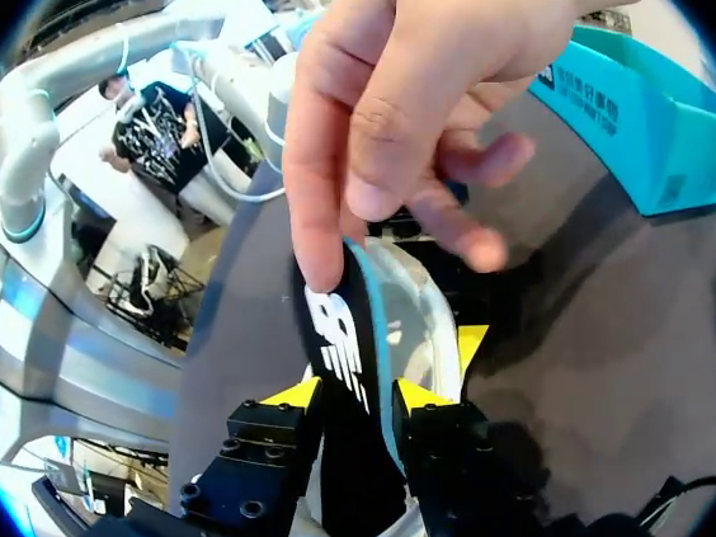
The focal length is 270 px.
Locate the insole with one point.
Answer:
(342, 338)

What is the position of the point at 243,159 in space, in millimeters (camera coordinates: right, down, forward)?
(-1352, -1304, 2772)

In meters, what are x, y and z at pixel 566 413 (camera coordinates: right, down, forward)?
(0.150, 0.101, 0.126)

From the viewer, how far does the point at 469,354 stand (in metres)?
0.151

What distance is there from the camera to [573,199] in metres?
0.209

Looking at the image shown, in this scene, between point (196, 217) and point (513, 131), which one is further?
point (196, 217)

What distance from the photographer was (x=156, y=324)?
5.442ft

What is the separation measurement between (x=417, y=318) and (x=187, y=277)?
2439 mm

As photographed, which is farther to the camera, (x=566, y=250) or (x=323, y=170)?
(x=566, y=250)

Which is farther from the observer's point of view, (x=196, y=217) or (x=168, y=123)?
(x=196, y=217)

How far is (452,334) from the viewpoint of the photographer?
0.425 feet

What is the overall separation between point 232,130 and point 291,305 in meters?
3.184

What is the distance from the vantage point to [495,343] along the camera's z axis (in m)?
0.183

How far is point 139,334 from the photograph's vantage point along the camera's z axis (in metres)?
0.550

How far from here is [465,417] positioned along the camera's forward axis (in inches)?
3.01

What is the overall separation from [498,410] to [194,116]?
1.702 m

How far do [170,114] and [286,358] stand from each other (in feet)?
5.152

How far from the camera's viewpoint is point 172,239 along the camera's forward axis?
2540 millimetres
